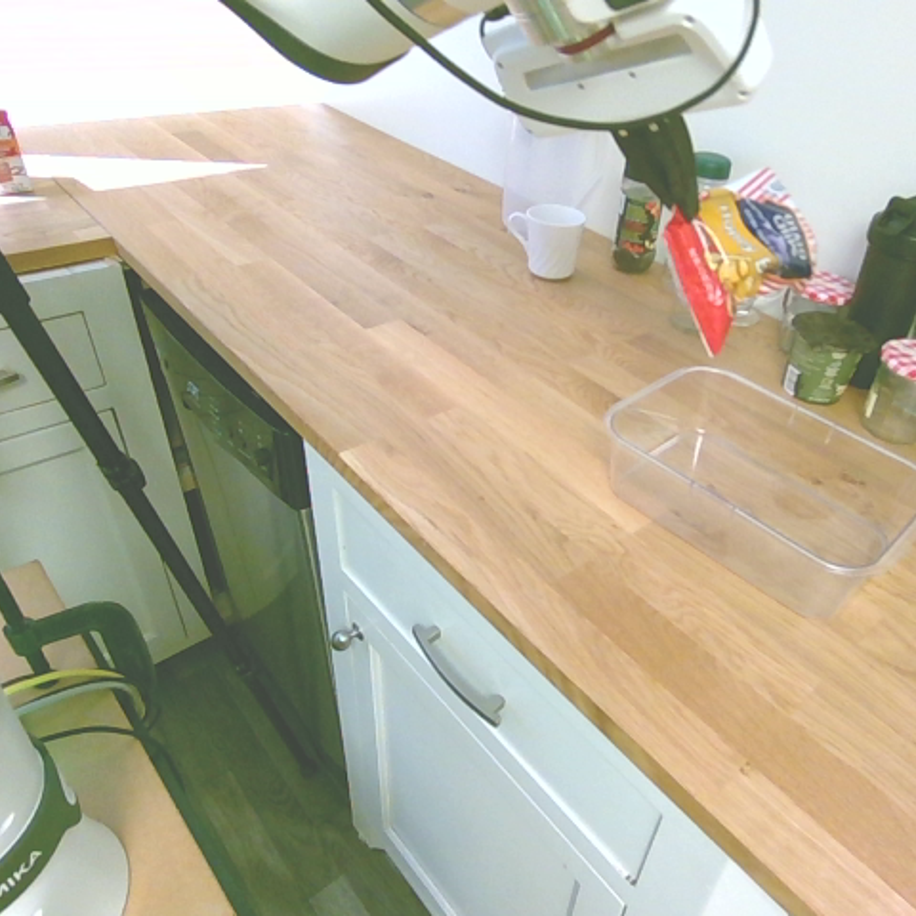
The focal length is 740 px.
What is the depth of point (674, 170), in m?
0.541
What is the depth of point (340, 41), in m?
0.405
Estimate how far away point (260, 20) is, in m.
0.405
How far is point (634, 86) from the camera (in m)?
0.487
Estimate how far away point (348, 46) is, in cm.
40.9
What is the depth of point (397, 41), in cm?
40.4
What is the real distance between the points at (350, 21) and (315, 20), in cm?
2.1
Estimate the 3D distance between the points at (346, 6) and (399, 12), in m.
0.029
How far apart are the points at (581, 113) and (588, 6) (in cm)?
10.2
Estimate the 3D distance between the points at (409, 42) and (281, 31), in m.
0.070
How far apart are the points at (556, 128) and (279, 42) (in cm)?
21.1
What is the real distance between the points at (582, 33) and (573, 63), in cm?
4.1
